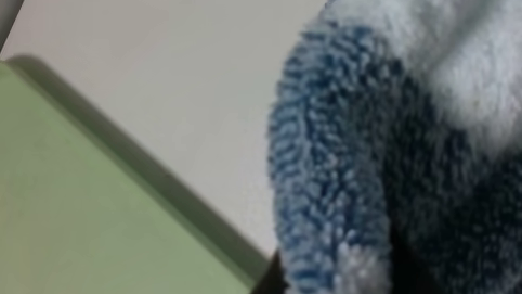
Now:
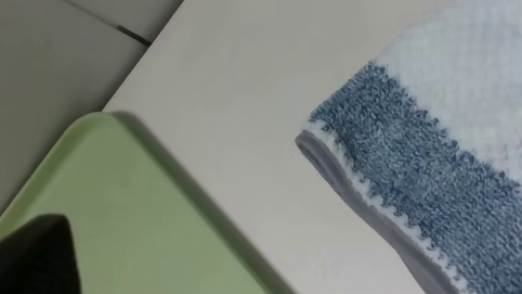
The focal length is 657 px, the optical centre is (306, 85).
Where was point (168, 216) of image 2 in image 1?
[96, 184]
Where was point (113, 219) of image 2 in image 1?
[30, 196]
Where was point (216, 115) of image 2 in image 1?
[135, 41]
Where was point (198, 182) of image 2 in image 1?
[127, 135]
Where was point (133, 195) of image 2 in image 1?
[50, 162]
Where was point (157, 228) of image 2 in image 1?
[84, 201]
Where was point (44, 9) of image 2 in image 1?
out of view
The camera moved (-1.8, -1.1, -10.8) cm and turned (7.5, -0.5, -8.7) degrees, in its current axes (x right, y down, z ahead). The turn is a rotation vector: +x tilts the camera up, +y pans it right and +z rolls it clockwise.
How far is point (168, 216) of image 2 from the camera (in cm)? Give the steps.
In image 1: (96, 184)
Lens distortion: small
With the camera's turn undone = (96, 184) rotated by (-7.5, 0.5, 8.7) degrees = (78, 240)
Disparity in x = 78 - 168 = -90 px
Pixels from centre = 78 - 306 = -228 px
Depth = (focal length * move right - pixels from centre * move ahead) / disparity = (657 * (-1.8) - (-228) * (-10.8)) / (-90) = (-1182.6 - 2462.4) / (-90) = -3645 / (-90) = 40.5 cm
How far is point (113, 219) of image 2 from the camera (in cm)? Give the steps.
In image 1: (30, 196)
Lens distortion: small
With the camera's turn undone = (30, 196) rotated by (-7.5, 0.5, 8.7) degrees = (9, 242)
Disparity in x = 9 - 113 = -104 px
Pixels from centre = 9 - 306 = -297 px
Depth = (focal length * move right - pixels from centre * move ahead) / disparity = (657 * (-1.8) - (-297) * (-10.8)) / (-104) = (-1182.6 - 3207.6) / (-104) = -4390.2 / (-104) = 42.2 cm
